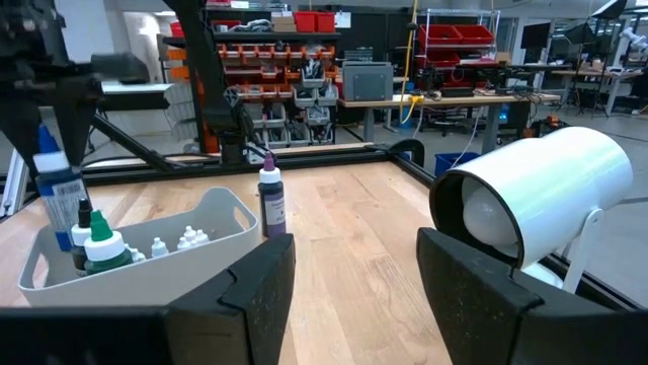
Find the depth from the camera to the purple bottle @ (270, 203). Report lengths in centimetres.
about 44.7 cm
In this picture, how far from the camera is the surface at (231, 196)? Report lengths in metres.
about 0.415 m
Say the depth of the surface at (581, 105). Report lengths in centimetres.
about 422.8 cm
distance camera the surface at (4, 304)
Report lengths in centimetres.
about 33.6 cm
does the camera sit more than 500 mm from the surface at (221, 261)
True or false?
false
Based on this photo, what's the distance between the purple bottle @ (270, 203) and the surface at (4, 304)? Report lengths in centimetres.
about 29.6 cm
